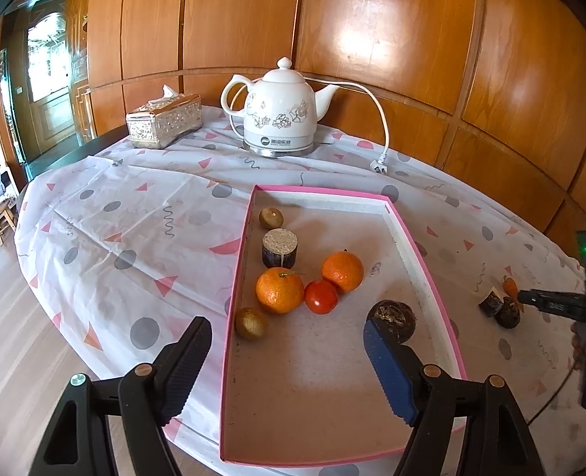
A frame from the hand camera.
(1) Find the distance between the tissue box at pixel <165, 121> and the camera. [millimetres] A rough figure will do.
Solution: 454 mm
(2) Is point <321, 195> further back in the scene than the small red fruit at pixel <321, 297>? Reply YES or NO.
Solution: YES
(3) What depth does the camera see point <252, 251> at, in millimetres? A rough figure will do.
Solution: 262 mm
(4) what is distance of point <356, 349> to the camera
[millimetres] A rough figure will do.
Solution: 189 mm
